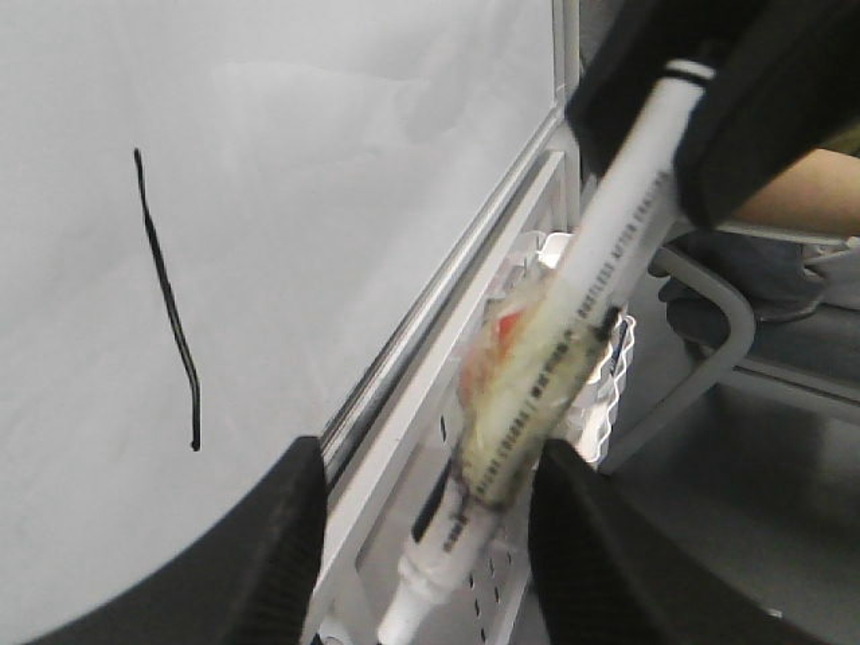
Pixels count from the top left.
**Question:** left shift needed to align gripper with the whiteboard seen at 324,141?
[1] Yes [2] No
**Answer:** 1

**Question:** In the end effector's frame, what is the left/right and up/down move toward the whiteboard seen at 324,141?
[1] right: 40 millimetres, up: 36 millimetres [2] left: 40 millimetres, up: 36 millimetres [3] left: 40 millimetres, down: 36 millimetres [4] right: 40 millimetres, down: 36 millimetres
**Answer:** 2

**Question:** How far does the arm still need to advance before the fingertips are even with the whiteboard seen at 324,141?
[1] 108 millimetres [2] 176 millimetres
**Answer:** 2

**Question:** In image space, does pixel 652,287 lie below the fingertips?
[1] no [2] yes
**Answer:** 1

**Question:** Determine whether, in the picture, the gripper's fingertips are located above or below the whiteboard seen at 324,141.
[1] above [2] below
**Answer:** 2

